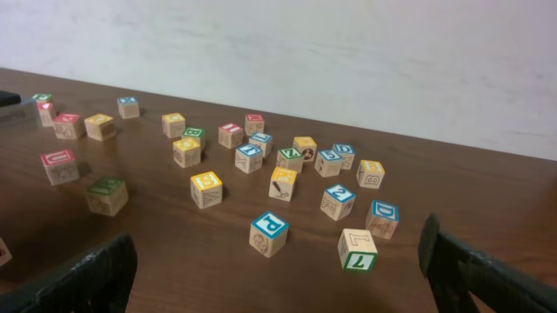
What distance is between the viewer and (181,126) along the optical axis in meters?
0.480

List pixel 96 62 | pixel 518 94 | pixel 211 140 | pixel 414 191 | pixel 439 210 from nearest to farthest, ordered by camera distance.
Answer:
1. pixel 439 210
2. pixel 414 191
3. pixel 211 140
4. pixel 518 94
5. pixel 96 62

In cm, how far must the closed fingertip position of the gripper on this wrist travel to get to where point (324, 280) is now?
21.6

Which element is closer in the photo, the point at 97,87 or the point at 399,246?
the point at 399,246

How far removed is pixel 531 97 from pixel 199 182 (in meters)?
0.644

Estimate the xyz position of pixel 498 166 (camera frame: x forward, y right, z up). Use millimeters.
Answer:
(550, 438, -22)

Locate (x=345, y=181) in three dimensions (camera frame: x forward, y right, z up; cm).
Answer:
(43.9, 10.9, -4.1)

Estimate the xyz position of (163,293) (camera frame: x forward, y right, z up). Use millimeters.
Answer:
(251, -101, -124)

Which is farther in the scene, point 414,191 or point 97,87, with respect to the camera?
point 97,87

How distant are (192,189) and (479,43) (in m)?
0.561

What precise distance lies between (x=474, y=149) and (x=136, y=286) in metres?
0.668

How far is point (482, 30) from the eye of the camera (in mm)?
502

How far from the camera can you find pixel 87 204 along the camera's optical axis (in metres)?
0.329

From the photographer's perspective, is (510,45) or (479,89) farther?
(479,89)

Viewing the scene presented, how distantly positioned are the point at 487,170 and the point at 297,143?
377 millimetres

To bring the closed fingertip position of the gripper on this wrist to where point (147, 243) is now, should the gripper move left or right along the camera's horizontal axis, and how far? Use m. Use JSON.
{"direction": "left", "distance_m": 0.135}

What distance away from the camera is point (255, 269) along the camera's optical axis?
0.935 ft

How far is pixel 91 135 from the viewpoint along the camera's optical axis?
1.458ft

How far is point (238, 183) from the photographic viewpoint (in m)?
0.399

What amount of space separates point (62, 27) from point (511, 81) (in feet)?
3.020

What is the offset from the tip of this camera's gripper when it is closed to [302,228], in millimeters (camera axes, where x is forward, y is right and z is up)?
(247, 32, -54)

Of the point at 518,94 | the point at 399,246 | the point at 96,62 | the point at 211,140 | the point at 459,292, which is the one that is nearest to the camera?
the point at 459,292

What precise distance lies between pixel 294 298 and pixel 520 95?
59.9cm

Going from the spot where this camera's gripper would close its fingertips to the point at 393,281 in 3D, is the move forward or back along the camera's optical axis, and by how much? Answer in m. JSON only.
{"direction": "forward", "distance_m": 0.199}

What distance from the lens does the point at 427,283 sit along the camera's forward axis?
298 mm

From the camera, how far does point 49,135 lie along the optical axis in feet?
1.447

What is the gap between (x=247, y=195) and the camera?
1.250ft
